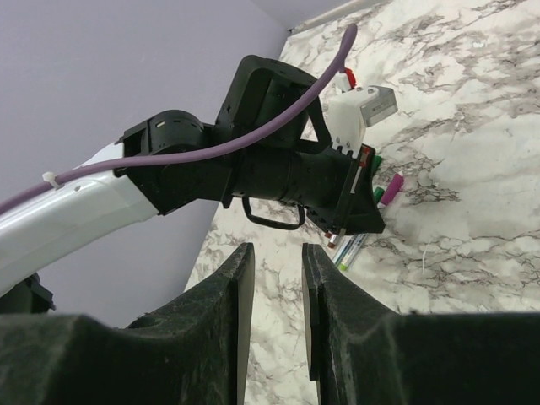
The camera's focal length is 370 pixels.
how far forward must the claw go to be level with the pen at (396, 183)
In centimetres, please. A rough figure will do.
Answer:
23
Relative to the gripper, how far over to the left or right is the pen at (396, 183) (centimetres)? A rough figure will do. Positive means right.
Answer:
+13
